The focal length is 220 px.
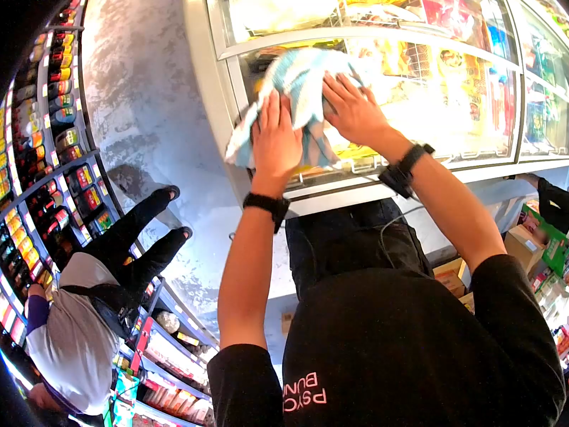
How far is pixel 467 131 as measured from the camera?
51.3 centimetres

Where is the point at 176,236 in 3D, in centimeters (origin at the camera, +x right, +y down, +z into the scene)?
(-71.2, 14.0, 130.7)

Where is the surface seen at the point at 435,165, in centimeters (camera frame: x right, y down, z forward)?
(21.4, -7.3, 25.5)

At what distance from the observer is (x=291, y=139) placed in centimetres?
36.6

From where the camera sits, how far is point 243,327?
0.856ft

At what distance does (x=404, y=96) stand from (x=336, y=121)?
43.2 centimetres

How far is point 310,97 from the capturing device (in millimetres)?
347

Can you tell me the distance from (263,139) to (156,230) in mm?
1444

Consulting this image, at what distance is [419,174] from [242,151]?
0.32m

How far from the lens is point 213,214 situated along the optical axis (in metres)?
1.48

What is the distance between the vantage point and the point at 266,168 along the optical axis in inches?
13.77

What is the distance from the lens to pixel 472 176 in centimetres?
60.6

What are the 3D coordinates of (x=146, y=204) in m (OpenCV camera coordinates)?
(-0.741, -0.060, 0.996)

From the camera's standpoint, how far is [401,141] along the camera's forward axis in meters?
0.29

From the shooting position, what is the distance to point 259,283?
0.29 m

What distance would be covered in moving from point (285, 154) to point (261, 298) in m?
0.23
